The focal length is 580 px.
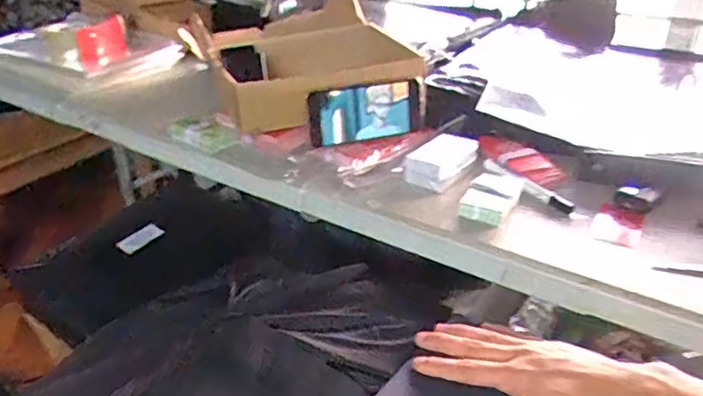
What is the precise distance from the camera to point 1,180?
5.399 feet

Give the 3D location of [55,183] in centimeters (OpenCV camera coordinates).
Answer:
(-82.3, -4.1, 162.4)

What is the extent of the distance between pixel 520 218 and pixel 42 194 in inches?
56.98

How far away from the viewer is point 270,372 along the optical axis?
52.7 cm

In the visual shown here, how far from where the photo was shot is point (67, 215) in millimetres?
1669

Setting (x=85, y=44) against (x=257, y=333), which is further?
(x=85, y=44)

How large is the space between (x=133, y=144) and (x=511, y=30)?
77.9 cm

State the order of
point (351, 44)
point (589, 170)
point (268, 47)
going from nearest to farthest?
point (589, 170), point (351, 44), point (268, 47)

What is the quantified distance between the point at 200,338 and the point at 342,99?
0.363m

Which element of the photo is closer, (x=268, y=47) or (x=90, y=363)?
(x=90, y=363)

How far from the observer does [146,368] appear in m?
0.513

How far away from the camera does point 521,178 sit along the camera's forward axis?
738 mm

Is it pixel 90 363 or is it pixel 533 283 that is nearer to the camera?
pixel 90 363

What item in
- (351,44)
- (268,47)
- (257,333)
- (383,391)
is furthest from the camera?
(268,47)

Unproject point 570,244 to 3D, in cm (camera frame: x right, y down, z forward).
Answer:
(23.5, 5.0, 62.6)

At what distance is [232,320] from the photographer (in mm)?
571

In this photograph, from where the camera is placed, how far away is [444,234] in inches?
25.57

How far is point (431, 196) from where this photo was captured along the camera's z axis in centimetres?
71.5

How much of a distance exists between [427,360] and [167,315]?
25.8 cm

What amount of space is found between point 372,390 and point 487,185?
308mm

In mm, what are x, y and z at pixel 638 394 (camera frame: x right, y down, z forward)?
(217, 149, 442)

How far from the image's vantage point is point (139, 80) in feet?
3.590

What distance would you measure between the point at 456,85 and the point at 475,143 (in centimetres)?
12.3
